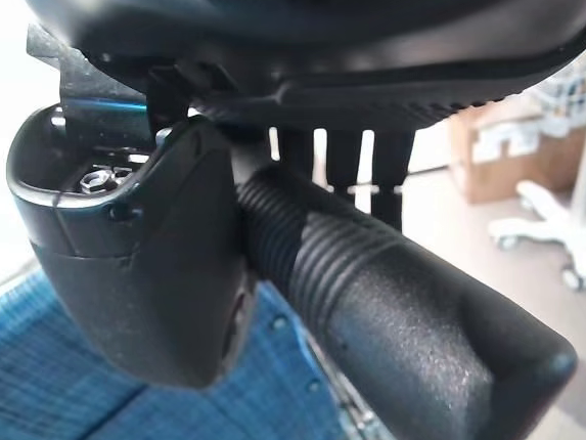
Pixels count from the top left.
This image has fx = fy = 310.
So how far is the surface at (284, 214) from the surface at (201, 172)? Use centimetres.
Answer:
2.3
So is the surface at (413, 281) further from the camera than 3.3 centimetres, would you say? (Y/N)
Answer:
Y
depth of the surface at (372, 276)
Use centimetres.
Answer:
6.5
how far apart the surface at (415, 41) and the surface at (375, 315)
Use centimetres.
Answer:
4.9
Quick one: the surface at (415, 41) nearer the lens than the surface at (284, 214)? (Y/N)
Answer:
Y
